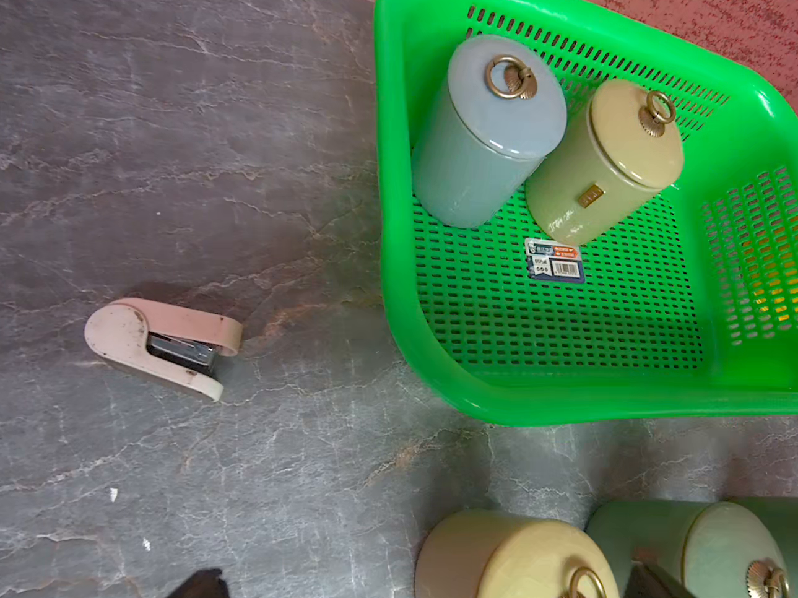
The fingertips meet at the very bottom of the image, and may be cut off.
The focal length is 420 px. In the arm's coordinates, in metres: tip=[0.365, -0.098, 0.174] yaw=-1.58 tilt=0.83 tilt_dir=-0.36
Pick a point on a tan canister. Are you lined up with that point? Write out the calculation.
Tan canister: at (507, 574)
Where the gripper would land if lowered vertically: (326, 527)
Gap right in the picture ~ 0.066 m
Gap up in the picture ~ -0.013 m
Picture right, in the arm's axes = (cos(yaw), sin(yaw)) = (cos(-1.58), sin(-1.58)) = (-0.009, -1.000)
Picture up, in the arm's axes = (-sin(yaw), cos(yaw)) = (1.000, -0.009)
Move = gap right * picture right + gap up * picture up = 0.066 * (-0.009, -1.000) + (-0.013) * (1.000, -0.009) = (-0.014, -0.066) m
Target = tip + move = (0.365, -0.098) + (-0.014, -0.066) = (0.351, -0.164) m
Length of the move = sqrt((-0.014)**2 + (-0.066)**2) = 0.067 m
Lined up (within 0.02 m)? 0.067 >= 0.02, so no
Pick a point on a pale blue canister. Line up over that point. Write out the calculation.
Pale blue canister: at (499, 112)
Where the gripper would land if lowered vertically: (326, 527)
Gap right in the picture ~ 0.069 m
Gap up in the picture ~ 0.211 m
Picture right, in the arm's axes = (cos(yaw), sin(yaw)) = (cos(-1.58), sin(-1.58)) = (-0.009, -1.000)
Picture up, in the arm's axes = (-sin(yaw), cos(yaw)) = (1.000, -0.009)
Move = gap right * picture right + gap up * picture up = 0.069 * (-0.009, -1.000) + 0.211 * (1.000, -0.009) = (0.210, -0.071) m
Target = tip + move = (0.365, -0.098) + (0.210, -0.071) = (0.575, -0.169) m
Length of the move = sqrt(0.210**2 + (-0.071)**2) = 0.222 m
Already lined up (within 0.02 m)? 0.222 >= 0.02, so no
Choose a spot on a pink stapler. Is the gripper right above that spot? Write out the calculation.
Pink stapler: at (164, 342)
Where the gripper would land if lowered vertically: (326, 527)
Gap right in the picture ~ -0.091 m
Gap up in the picture ~ 0.089 m
Picture right, in the arm's axes = (cos(yaw), sin(yaw)) = (cos(-1.58), sin(-1.58)) = (-0.009, -1.000)
Picture up, in the arm's axes = (-sin(yaw), cos(yaw)) = (1.000, -0.009)
Move = gap right * picture right + gap up * picture up = -0.091 * (-0.009, -1.000) + 0.089 * (1.000, -0.009) = (0.090, 0.090) m
Target = tip + move = (0.365, -0.098) + (0.090, 0.090) = (0.455, -0.008) m
Length of the move = sqrt(0.090**2 + 0.090**2) = 0.127 m
Lined up (within 0.02 m)? 0.127 >= 0.02, so no
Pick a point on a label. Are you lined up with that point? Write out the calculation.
Label: at (552, 259)
Where the gripper would land if lowered vertically: (326, 527)
Gap right in the picture ~ 0.171 m
Gap up in the picture ~ 0.190 m
Picture right, in the arm's axes = (cos(yaw), sin(yaw)) = (cos(-1.58), sin(-1.58)) = (-0.009, -1.000)
Picture up, in the arm's axes = (-sin(yaw), cos(yaw)) = (1.000, -0.009)
Move = gap right * picture right + gap up * picture up = 0.171 * (-0.009, -1.000) + 0.190 * (1.000, -0.009) = (0.188, -0.173) m
Target = tip + move = (0.365, -0.098) + (0.188, -0.173) = (0.553, -0.271) m
Length of the move = sqrt(0.188**2 + (-0.173)**2) = 0.255 m
Lined up (within 0.02 m)? 0.255 >= 0.02, so no
